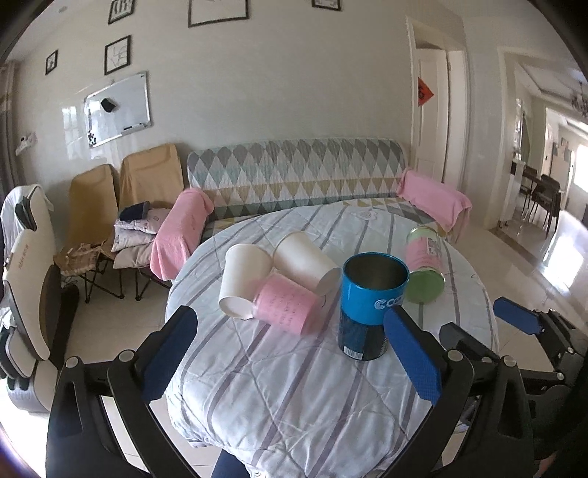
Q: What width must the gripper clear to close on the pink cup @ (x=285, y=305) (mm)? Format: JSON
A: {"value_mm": 64}
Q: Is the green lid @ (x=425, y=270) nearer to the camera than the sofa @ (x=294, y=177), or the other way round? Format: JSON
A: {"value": "green lid"}
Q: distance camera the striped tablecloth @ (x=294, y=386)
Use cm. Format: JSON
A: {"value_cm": 19.7}
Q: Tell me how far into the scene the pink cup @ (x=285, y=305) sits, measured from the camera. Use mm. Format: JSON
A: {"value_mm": 240}
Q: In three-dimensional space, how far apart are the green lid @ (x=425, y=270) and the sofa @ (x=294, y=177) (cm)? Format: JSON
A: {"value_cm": 120.5}
